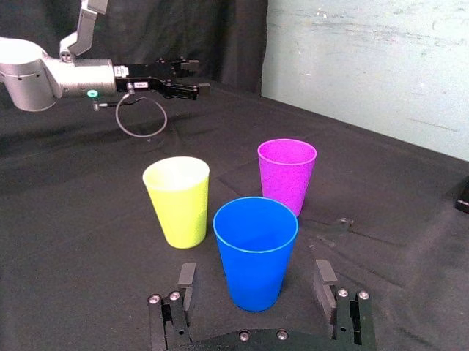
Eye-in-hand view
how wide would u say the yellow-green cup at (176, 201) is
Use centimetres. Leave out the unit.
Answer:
5.3
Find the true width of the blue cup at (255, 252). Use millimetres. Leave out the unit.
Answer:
56
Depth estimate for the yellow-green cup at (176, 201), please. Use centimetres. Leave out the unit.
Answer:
26.1
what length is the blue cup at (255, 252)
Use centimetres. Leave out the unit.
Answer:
9.3
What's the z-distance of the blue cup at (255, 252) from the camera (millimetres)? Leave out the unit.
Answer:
188
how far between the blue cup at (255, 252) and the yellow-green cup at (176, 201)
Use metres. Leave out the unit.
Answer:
0.103
